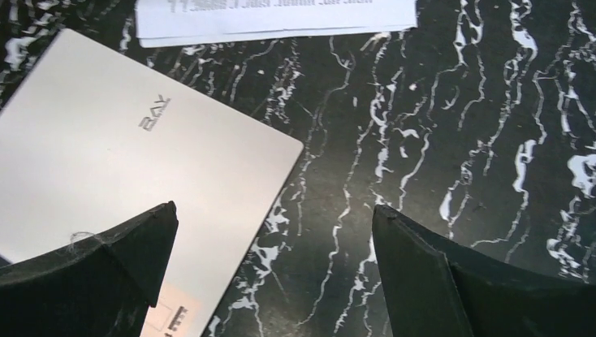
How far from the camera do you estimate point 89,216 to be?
0.35 meters

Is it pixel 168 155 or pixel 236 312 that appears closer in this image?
pixel 236 312

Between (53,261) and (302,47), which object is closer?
(53,261)

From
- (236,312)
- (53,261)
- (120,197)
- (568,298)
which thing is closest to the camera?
(568,298)

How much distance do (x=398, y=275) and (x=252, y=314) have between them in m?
0.24

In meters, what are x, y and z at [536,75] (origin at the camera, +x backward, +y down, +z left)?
(-0.348, -0.091, -0.233)

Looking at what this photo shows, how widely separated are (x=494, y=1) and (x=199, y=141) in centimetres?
33.6

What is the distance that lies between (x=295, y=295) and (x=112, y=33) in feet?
1.13

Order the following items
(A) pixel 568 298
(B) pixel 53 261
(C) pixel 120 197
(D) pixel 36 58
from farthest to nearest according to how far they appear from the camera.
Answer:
(D) pixel 36 58, (C) pixel 120 197, (B) pixel 53 261, (A) pixel 568 298

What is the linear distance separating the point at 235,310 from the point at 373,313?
0.420ft

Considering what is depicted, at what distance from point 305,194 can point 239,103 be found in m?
0.12

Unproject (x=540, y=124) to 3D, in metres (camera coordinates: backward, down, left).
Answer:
(-0.340, -0.042, -0.232)

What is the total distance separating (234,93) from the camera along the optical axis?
0.37 m

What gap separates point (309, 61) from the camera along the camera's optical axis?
1.202ft

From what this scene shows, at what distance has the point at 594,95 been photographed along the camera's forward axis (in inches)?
13.44

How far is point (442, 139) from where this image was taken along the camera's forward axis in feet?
1.13

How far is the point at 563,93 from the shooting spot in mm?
343

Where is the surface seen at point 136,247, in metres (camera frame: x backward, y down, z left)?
(-0.108, 0.025, 0.051)

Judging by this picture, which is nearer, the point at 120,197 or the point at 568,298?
the point at 568,298

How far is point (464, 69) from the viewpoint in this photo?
1.161 ft

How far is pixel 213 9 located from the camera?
14.77 inches

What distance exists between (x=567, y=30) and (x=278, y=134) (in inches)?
12.05

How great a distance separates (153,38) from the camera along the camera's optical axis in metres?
0.38
